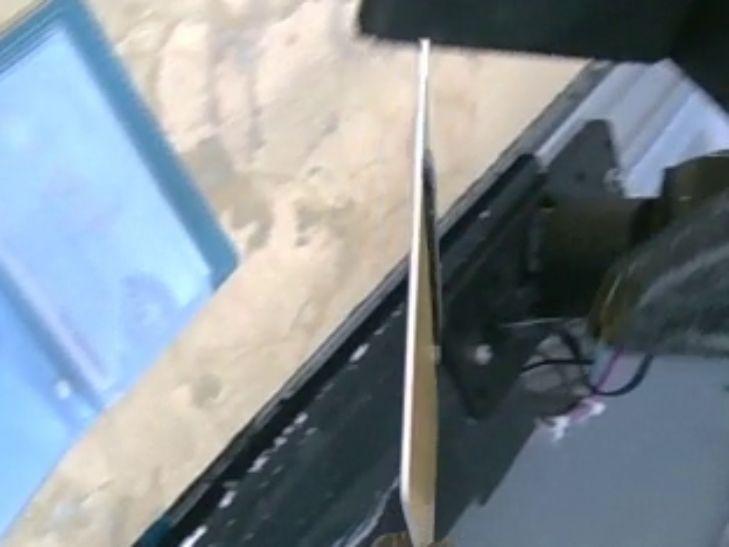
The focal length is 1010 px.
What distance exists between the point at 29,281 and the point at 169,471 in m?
0.09

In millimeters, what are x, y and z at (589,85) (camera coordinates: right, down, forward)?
(132, -108, 588)

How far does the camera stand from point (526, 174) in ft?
1.73

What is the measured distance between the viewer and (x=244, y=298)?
1.245 ft

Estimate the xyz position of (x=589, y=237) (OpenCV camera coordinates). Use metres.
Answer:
(0.111, -0.017, 0.491)

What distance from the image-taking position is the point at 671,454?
0.69m

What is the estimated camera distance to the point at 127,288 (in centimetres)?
32.6

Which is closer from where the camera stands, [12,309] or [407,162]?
[12,309]

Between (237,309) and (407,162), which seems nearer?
(237,309)

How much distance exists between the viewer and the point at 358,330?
1.416 feet

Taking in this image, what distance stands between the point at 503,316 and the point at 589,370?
0.350 feet

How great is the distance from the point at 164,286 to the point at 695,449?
515mm

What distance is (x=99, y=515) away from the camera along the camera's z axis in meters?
0.33

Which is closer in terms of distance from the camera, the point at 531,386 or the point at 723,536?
the point at 531,386

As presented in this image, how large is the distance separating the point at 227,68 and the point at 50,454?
0.15m

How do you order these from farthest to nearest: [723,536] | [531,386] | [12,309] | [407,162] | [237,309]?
[723,536] → [531,386] → [407,162] → [237,309] → [12,309]

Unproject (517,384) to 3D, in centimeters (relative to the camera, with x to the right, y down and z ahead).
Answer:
(8.1, 5.8, 52.0)

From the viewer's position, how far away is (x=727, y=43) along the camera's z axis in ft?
0.67

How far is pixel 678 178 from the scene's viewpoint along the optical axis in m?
0.46

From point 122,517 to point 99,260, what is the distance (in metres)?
0.09

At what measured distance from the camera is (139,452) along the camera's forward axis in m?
0.34

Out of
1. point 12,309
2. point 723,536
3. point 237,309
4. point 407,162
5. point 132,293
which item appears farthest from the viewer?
point 723,536

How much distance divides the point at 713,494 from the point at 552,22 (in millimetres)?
666
